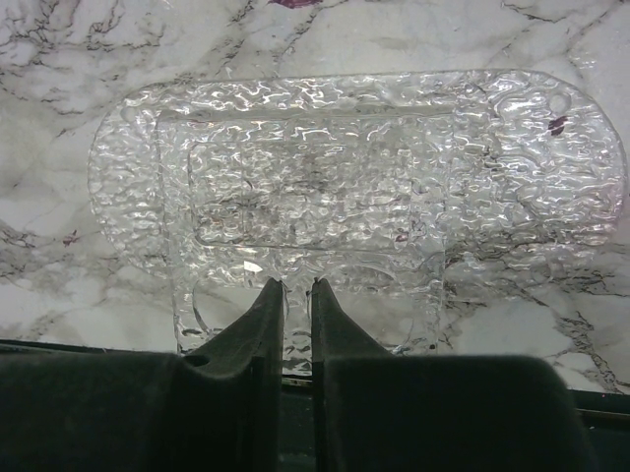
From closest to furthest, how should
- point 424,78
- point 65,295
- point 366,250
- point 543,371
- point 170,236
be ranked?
1. point 543,371
2. point 424,78
3. point 366,250
4. point 170,236
5. point 65,295

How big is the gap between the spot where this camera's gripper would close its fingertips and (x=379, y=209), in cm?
8.0

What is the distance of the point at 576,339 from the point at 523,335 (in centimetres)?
2.7

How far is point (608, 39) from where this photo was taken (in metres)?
0.176

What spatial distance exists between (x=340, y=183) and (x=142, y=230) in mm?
128

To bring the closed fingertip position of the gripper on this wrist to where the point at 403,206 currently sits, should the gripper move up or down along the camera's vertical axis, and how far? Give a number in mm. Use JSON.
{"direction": "up", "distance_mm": 37}

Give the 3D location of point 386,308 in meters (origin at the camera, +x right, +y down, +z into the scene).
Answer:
(0.039, 0.040, 0.220)

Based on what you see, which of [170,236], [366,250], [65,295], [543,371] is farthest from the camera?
[65,295]

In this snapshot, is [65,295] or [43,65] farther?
[65,295]

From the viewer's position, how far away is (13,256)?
0.263 m

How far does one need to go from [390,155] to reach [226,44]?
0.108 metres

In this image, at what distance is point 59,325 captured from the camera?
0.874 ft

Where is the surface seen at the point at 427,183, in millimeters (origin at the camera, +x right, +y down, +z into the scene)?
(57, -29, 202)

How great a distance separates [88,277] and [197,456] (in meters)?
0.244

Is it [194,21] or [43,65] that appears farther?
[43,65]

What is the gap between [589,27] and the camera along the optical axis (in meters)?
0.177

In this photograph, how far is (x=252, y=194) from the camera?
220 millimetres

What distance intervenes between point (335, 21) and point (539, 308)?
185 mm

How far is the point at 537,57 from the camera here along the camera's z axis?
183 mm

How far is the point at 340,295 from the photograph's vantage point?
0.734ft

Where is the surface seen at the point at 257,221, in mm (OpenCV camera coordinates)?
(-35, -10, 223)

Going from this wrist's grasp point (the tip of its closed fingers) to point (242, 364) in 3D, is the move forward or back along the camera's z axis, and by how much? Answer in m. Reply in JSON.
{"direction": "back", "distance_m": 0.077}

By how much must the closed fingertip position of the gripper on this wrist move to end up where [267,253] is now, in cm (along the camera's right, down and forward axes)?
(-2.4, -1.1, 7.7)

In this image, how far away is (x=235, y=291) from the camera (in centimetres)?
23.5

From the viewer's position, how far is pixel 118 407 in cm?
3.3

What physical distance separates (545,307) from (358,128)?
0.451 ft
